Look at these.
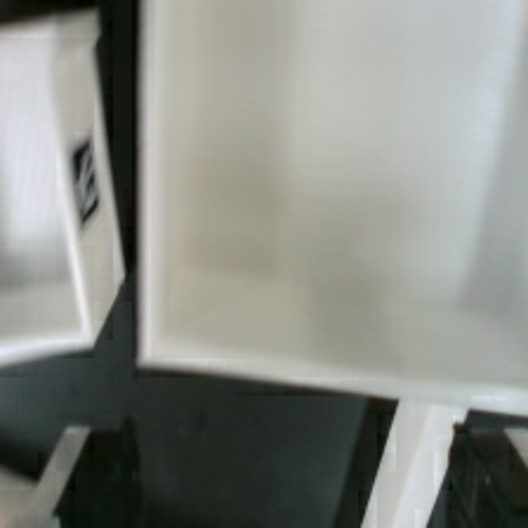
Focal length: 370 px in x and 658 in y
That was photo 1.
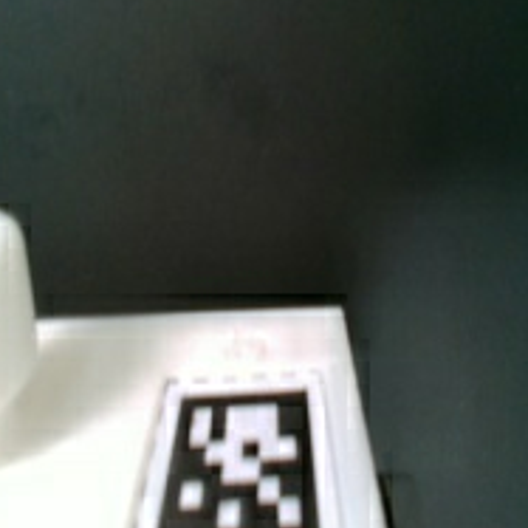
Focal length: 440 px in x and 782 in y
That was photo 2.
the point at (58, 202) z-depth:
104 mm.
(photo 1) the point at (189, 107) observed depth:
203 mm.
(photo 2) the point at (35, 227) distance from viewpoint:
105 mm.
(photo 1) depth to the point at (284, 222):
217 mm.
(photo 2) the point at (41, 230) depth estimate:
105 mm.
